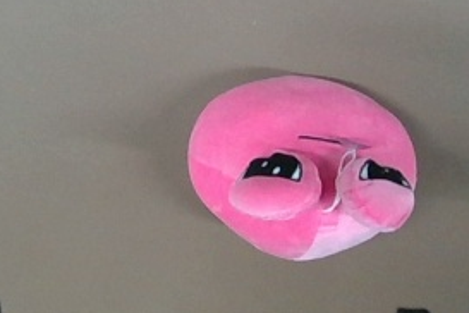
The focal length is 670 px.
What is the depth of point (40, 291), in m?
0.68
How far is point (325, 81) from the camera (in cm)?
56.8
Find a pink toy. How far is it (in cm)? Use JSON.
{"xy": [301, 162], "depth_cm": 45.6}
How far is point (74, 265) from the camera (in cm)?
67.0
